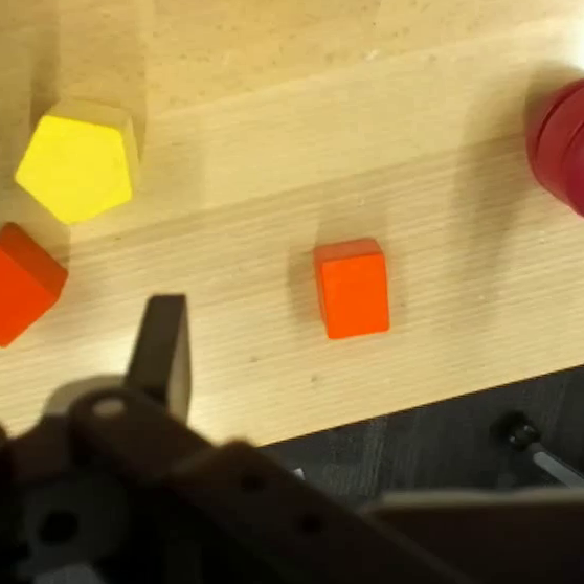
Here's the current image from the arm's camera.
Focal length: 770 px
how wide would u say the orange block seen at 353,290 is 31 mm.
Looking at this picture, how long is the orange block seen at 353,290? 44 mm.
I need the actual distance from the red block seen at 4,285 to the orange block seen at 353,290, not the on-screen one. 149 mm.
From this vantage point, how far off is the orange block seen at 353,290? 340 mm.
